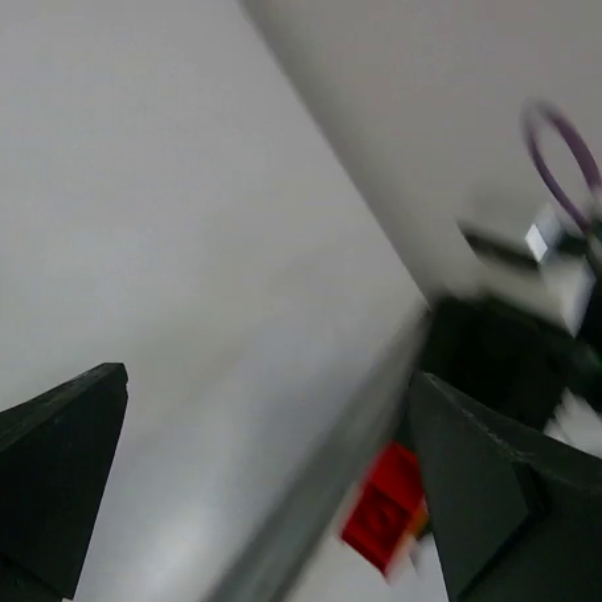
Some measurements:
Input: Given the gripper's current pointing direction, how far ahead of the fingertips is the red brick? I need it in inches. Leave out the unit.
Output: 0.8
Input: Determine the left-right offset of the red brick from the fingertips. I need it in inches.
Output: right by 2.4
